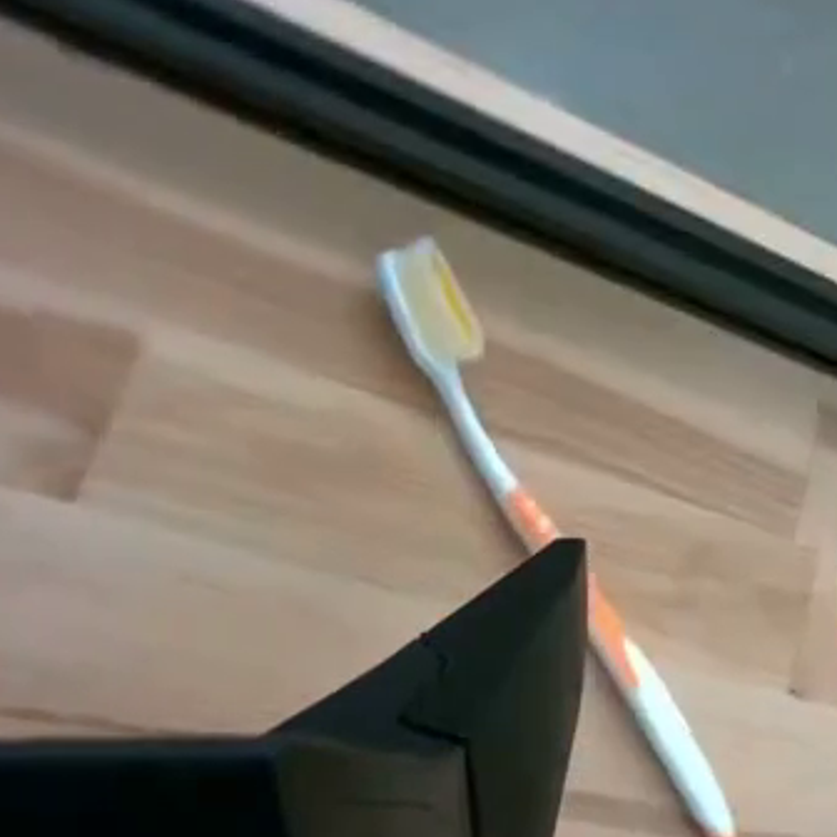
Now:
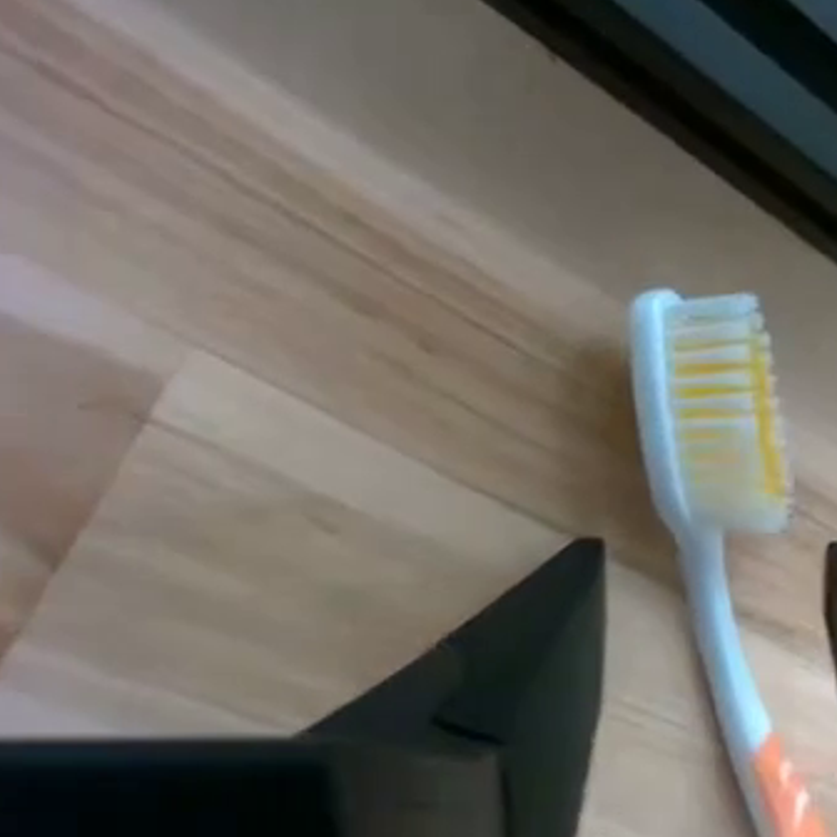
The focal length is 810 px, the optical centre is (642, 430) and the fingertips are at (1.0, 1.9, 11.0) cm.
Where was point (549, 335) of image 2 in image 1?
[338, 289]
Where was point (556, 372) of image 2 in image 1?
[347, 307]
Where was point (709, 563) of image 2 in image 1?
[456, 392]
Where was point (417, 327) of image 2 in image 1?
[266, 293]
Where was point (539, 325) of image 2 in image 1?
[331, 285]
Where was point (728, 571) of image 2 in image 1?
[465, 391]
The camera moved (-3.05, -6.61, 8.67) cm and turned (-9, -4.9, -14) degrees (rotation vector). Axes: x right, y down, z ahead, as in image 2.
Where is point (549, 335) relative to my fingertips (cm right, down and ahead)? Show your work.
Same point in image 1: (338, 289)
Lens distortion: small
With the camera's turn undone = (338, 289) rotated by (9, 4.9, 14) degrees = (461, 96)
Parallax in y = 96 − 335 = -239 px
Pixels from centre = 96 − 430 = -334 px
Depth = (focal length × move down − pixels from centre × move ahead) ÷ parallax = (810 × (-6.61) − (-334) × 8.67) ÷ (-239) = (-5354.1 − (-2895.78)) ÷ (-239) = -2458.32 ÷ (-239) = 10.3 cm
Right of the camera = (x − centre x) × depth ÷ focal length = (549 − 642) × 10.3 ÷ 810 = -1.2 cm
Down from the camera = (y − centre y) × depth ÷ focal length = (335 − 430) × 10.3 ÷ 810 = -1.2 cm
From the fingertips = (right, down, depth) − fingertips = (-1.2, -1.2, 10.3) − (1.0, 1.9, 11.0) = (-2.2, -3.1, -0.7) cm
If I closed now, would that point be between the fingertips? no
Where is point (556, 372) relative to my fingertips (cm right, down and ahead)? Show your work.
Same point in image 1: (347, 307)
Lens distortion: small
With the camera's turn undone = (347, 307) rotated by (9, 4.9, 14) degrees = (466, 117)
Parallax in y = 117 − 372 = -255 px
Pixels from centre = 117 − 430 = -313 px
Depth = (focal length × move down − pixels from centre × move ahead) ÷ parallax = (810 × (-6.61) − (-313) × 8.67) ÷ (-255) = (-5354.1 − (-2713.71)) ÷ (-255) = -2640.39 ÷ (-255) = 10.4 cm
Right of the camera = (x − centre x) × depth ÷ focal length = (556 − 642) × 10.4 ÷ 810 = -1.1 cm
Down from the camera = (y − centre y) × depth ÷ focal length = (372 − 430) × 10.4 ÷ 810 = -0.7 cm
From the fingertips = (right, down, depth) − fingertips = (-1.1, -0.7, 10.4) − (1.0, 1.9, 11.0) = (-2.1, -2.6, -0.6) cm
If I closed now, would that point be between the fingertips? no
